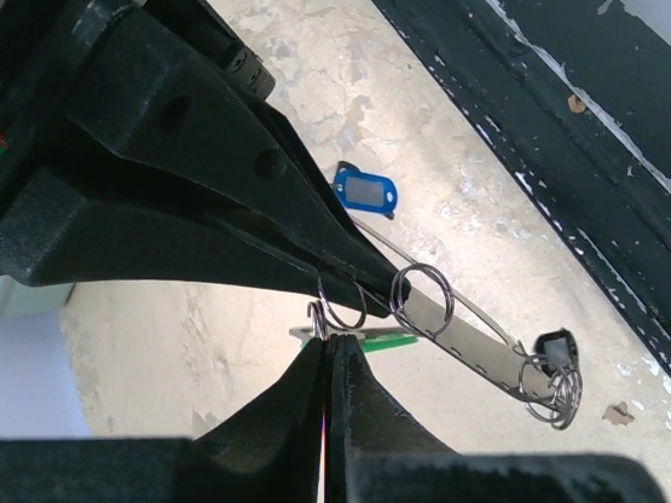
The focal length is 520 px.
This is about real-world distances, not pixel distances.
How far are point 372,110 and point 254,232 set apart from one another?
0.315m

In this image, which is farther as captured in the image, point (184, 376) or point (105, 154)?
point (184, 376)

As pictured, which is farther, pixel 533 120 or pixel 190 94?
pixel 533 120

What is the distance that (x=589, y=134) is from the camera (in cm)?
30.4

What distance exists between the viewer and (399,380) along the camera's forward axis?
399 millimetres

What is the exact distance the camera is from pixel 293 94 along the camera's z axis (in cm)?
48.8

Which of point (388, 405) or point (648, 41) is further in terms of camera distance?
point (648, 41)

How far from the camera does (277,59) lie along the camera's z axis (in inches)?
19.87

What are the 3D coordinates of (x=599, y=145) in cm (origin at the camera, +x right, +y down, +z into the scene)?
(15.7, -6.3, 30.1)

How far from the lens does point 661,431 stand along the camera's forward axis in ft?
0.911

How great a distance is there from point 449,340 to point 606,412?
19.7cm

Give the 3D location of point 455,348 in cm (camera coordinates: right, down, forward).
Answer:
(3.8, 3.1, 16.2)

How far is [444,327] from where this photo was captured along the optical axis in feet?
0.523

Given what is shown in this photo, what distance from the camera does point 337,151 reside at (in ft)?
1.473

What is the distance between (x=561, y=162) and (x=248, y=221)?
24.9 cm

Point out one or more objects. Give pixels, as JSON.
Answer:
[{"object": "green-tagged key", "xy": [387, 342]}, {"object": "keyring", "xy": [470, 340]}, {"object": "blue-tagged key", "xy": [365, 190]}, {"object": "dark-tagged key", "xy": [557, 347]}]

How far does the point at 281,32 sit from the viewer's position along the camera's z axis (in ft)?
1.647

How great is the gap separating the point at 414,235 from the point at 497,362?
0.232 m
